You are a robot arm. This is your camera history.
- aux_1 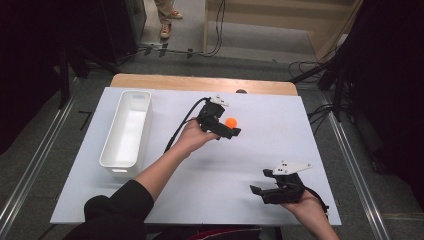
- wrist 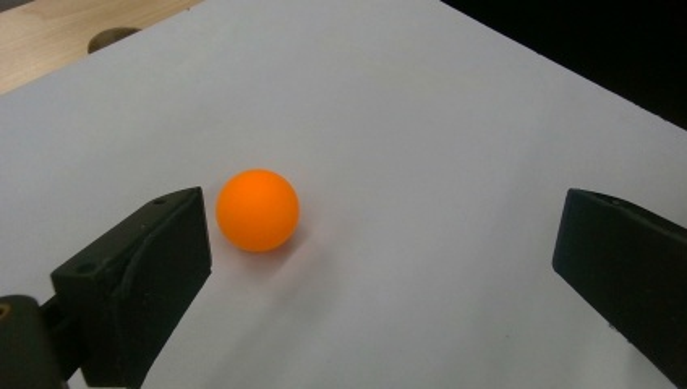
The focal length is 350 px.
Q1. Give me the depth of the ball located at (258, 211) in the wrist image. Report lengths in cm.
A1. Somewhere near 16.0 cm.

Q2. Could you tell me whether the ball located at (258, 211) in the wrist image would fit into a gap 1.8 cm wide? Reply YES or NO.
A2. NO.

